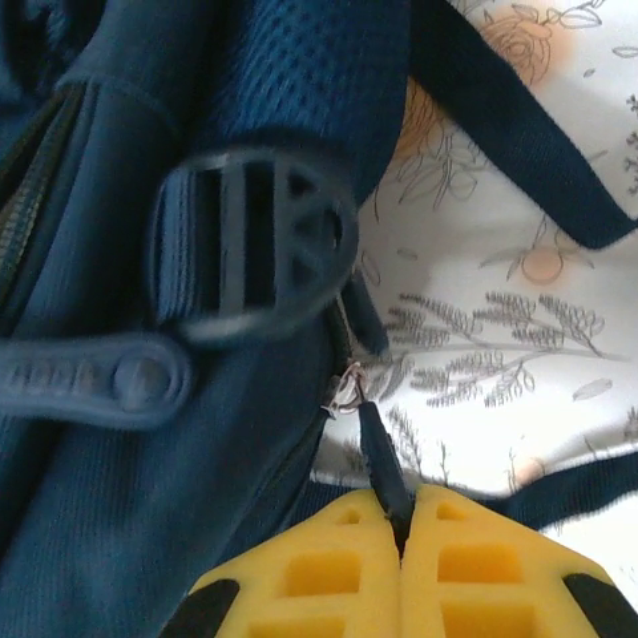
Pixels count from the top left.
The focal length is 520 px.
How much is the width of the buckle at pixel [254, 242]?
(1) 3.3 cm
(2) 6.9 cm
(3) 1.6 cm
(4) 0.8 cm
(1) 3.3 cm
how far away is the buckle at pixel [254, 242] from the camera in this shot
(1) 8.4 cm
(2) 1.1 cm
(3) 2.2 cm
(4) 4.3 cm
(1) 8.4 cm
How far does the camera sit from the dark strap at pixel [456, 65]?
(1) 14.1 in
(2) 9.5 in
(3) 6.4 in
(3) 6.4 in
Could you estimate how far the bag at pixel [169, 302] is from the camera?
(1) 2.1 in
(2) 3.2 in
(2) 3.2 in
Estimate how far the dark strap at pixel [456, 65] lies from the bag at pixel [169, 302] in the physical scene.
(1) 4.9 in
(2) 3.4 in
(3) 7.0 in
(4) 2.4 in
(1) 4.9 in
